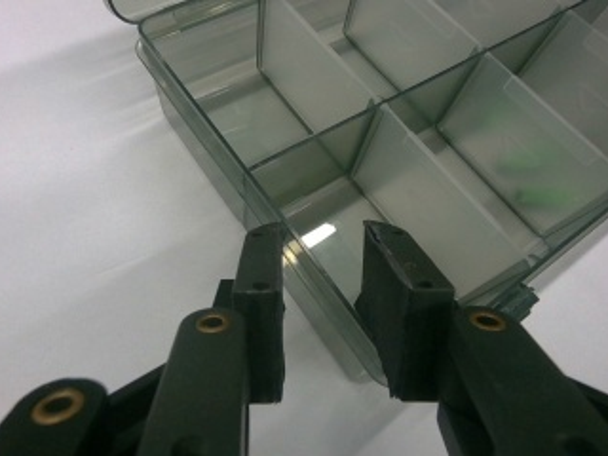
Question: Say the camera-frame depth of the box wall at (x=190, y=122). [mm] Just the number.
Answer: 127

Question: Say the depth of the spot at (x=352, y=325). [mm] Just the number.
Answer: 83

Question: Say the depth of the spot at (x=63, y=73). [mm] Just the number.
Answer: 169

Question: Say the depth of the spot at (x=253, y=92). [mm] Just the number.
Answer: 175

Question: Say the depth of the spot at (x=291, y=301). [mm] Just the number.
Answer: 135

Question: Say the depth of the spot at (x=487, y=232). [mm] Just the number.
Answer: 110

